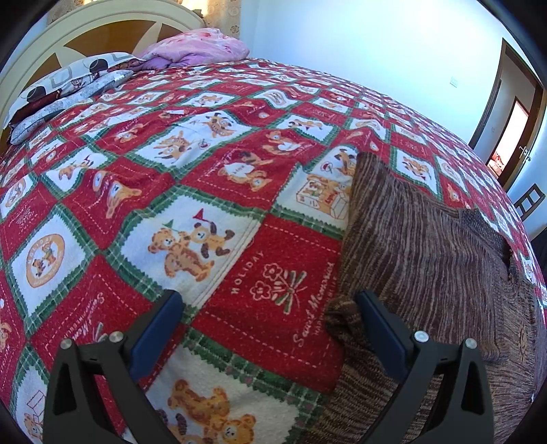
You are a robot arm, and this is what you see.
The estimated distance from the red-and-green bear quilt at (x=191, y=191) to the spot at (x=365, y=372) is 174 mm.
The brown knit sweater at (x=427, y=246) has a depth from the camera of 142 mm.
The 3D distance between the spot at (x=295, y=208) and the brown knit sweater at (x=427, y=246) comes to 122 mm.
Comparing the red-and-green bear quilt at (x=191, y=191) and the spot at (x=365, y=372), the smaller distance from the camera belongs to the spot at (x=365, y=372).
Along the camera's viewing axis, the spot at (x=129, y=291) is 99 mm out.
Looking through the camera, the spot at (x=372, y=159) is about 196 mm away.
Checking the spot at (x=295, y=208) against the spot at (x=328, y=280), the farther from the camera turns out to be the spot at (x=295, y=208).
